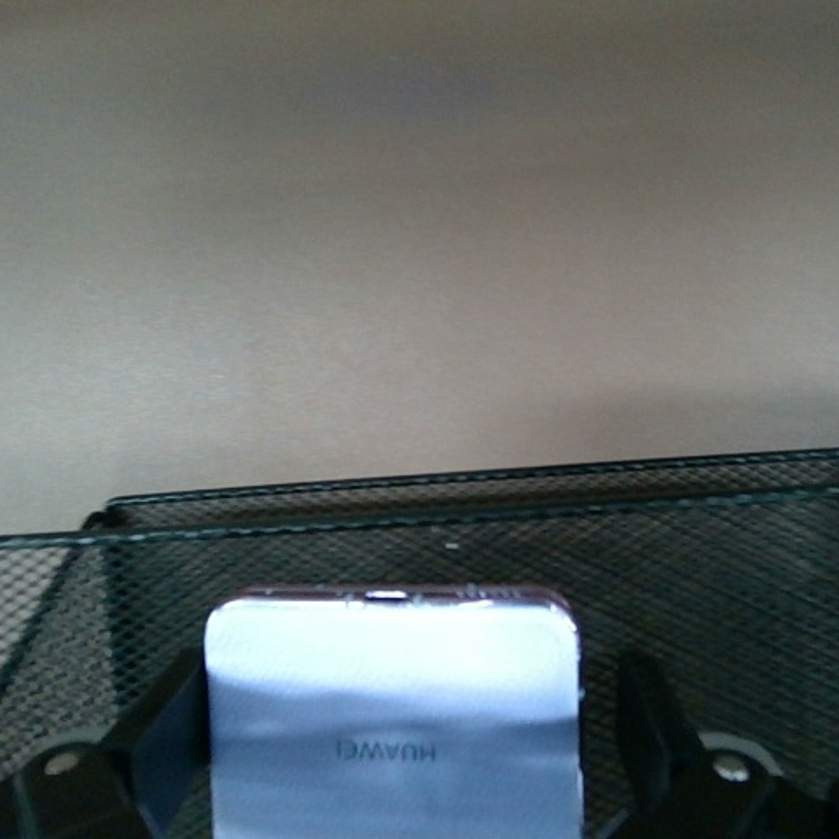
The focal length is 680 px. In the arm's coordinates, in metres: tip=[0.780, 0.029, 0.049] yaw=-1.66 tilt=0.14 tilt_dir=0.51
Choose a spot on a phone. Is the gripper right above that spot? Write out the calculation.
Phone: pixel (383, 712)
Where the gripper would land: (426, 668)
Gap right in the image: about -0.003 m
Gap up in the image: about 0.004 m
Image right, in the arm's axes = (cos(yaw), sin(yaw)) = (cos(-1.66), sin(-1.66)) = (-0.089, -0.996)
Image up, in the arm's axes = (-sin(yaw), cos(yaw)) = (0.996, -0.089)
Move = gap right * image right + gap up * image up = -0.003 * (-0.089, -0.996) + 0.004 * (0.996, -0.089) = (0.004, 0.003) m
Target = tip + move = (0.780, 0.029) + (0.004, 0.003) = (0.784, 0.032) m
Length of the move = sqrt(0.004^2 + 0.003^2) = 0.005 m
Lined up (within 0.02 m)? 0.005 < 0.02, so yes
